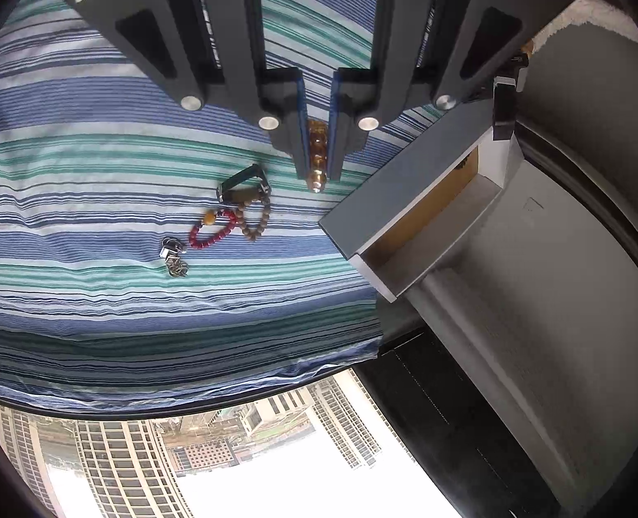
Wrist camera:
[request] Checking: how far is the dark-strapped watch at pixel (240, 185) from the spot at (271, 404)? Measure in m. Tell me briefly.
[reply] About 0.621 m, straight-line.
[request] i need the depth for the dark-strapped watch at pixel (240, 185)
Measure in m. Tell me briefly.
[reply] Estimated at 0.311 m.
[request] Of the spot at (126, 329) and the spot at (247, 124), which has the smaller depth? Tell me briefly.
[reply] The spot at (247, 124) sits closer.
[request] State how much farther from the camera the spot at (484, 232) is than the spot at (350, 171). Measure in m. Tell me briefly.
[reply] The gap is 0.616 m.
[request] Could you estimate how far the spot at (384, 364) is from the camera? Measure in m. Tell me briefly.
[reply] 0.877 m from the camera.
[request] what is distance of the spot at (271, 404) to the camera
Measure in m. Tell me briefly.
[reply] 0.642 m or so.
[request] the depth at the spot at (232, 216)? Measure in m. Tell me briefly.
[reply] The camera is 0.347 m from the spot at (232, 216).
